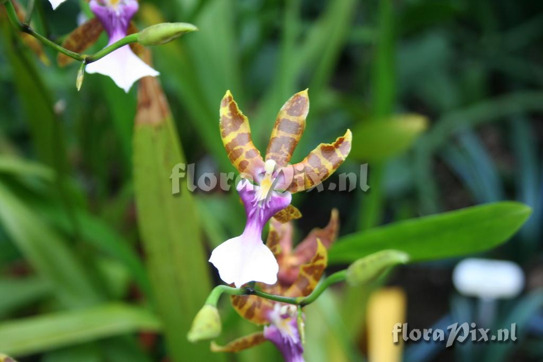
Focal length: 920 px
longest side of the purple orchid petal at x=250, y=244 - 33 millimetres
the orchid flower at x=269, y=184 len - 68 millimetres
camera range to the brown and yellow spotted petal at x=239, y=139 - 310 millimetres
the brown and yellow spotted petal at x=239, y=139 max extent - 30 millimetres
